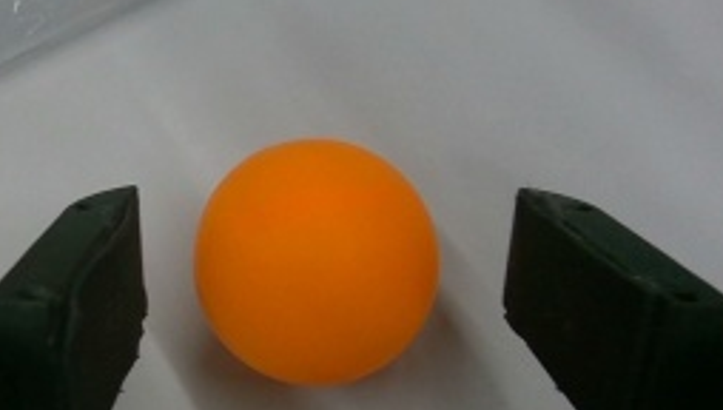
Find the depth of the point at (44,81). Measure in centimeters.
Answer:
13.2
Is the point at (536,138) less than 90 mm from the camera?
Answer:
no
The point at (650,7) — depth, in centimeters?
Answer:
15.7
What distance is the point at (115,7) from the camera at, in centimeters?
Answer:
14.2
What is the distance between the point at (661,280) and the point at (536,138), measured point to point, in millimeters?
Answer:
70
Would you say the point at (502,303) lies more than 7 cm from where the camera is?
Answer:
yes
